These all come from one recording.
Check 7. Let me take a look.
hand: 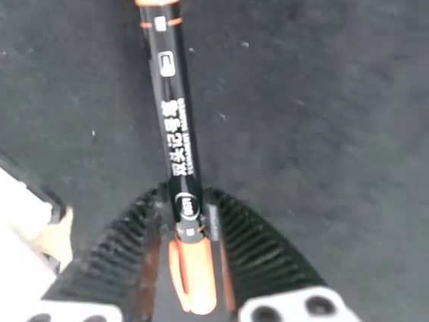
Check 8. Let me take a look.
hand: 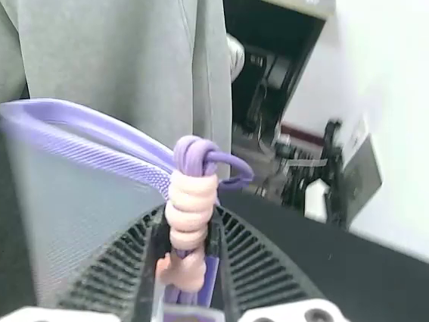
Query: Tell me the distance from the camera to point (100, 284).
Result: About 9.2 centimetres
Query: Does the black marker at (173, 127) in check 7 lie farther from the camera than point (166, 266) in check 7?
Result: No
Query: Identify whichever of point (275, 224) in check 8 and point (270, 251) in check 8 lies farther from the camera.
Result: Point (275, 224) in check 8
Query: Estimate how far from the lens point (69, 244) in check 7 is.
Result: About 18.9 centimetres
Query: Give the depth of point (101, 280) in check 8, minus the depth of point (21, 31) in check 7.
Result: -3.7 centimetres
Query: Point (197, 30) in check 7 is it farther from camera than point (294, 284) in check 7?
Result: Yes
